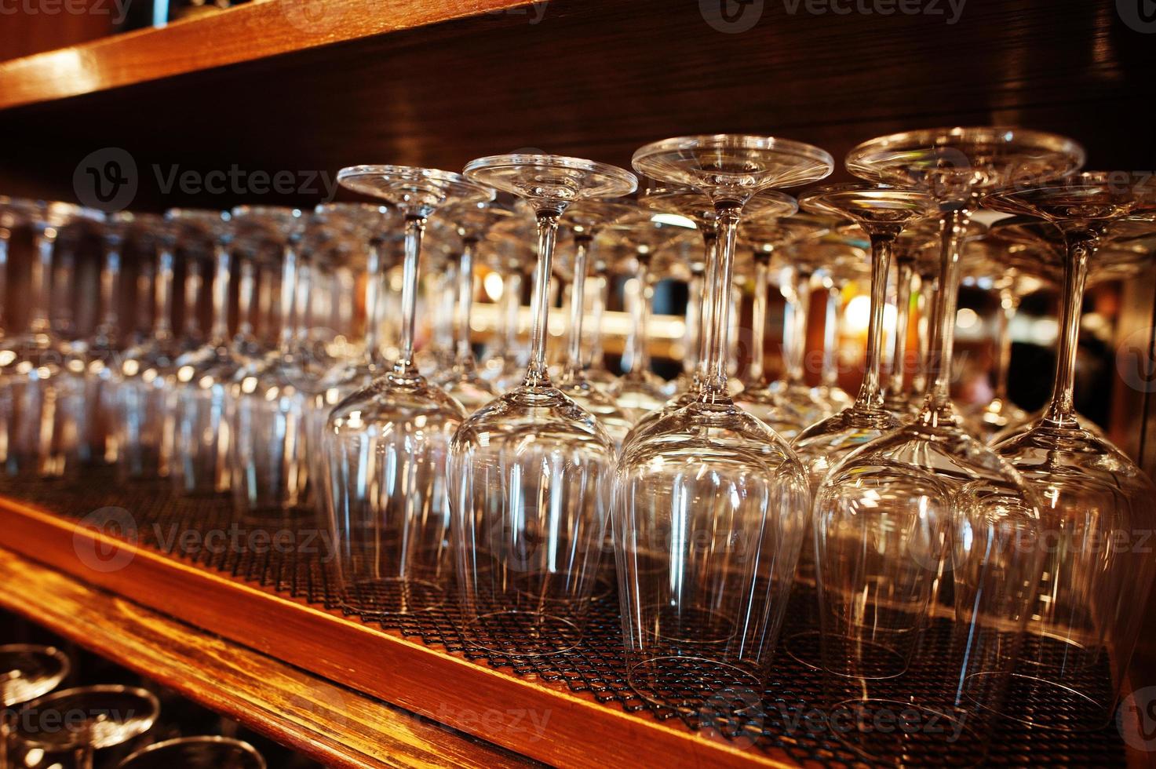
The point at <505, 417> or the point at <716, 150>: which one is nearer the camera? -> point at <716, 150>
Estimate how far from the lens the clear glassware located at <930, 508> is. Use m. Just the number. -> 0.410
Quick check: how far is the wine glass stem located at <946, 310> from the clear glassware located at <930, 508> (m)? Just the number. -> 0.067
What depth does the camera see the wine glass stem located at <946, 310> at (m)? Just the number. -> 0.425
